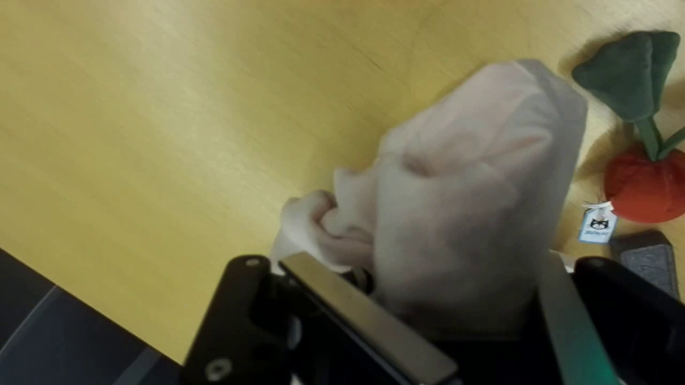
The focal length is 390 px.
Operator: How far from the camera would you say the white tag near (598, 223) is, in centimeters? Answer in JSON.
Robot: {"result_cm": 45.4}
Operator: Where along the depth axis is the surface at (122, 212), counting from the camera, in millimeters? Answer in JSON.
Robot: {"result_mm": 653}
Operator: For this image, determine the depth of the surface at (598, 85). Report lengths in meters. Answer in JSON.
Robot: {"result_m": 0.370}
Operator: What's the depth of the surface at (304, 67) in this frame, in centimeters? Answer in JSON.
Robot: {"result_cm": 46.3}
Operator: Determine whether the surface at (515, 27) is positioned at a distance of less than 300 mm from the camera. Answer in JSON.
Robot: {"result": false}
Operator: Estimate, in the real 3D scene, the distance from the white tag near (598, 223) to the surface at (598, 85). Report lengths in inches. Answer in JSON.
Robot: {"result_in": 6.6}
